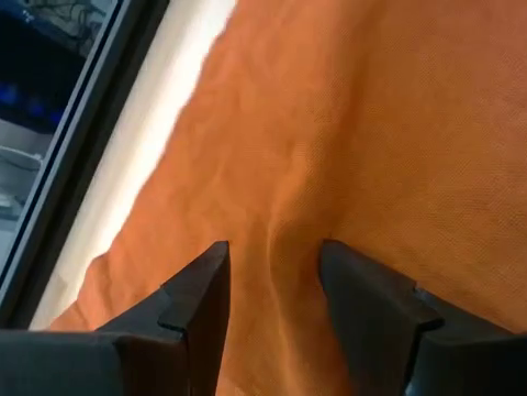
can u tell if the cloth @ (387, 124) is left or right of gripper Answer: Right.
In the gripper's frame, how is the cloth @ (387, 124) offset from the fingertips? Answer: Right 3.1 cm; up 4.1 cm; forward 0.9 cm.
